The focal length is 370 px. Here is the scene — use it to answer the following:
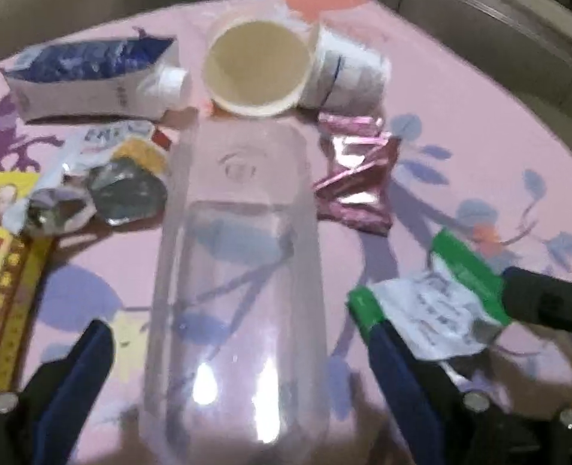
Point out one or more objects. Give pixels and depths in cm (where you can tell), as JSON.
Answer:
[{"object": "blue-and-white pouch", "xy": [91, 80], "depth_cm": 19.7}, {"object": "maroon foil wrapper", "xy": [360, 185], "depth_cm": 20.9}, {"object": "clear plastic bottle", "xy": [235, 335]}, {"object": "white tub", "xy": [348, 74], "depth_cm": 22.6}, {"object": "paper cup", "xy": [256, 68], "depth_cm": 22.6}]

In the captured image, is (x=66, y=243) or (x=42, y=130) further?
(x=42, y=130)

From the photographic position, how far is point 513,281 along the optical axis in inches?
6.10

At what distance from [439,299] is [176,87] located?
0.191 meters

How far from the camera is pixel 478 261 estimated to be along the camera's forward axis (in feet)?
0.586

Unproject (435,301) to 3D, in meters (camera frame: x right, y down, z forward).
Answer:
(0.073, 0.033, 0.167)

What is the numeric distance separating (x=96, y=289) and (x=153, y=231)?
1.72 inches

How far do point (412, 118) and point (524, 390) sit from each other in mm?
221

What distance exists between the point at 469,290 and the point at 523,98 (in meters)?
0.477

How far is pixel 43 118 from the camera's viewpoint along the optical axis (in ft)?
0.744

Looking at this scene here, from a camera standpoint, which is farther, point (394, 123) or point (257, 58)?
point (394, 123)

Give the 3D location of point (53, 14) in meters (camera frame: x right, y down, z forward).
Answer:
(-0.372, -0.368, 0.444)

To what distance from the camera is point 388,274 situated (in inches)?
7.69

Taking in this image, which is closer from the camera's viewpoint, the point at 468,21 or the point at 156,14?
the point at 156,14

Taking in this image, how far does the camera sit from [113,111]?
0.221 m

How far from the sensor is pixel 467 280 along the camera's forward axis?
0.177 meters

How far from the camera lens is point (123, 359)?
0.476 ft

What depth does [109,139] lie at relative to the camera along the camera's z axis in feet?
0.569
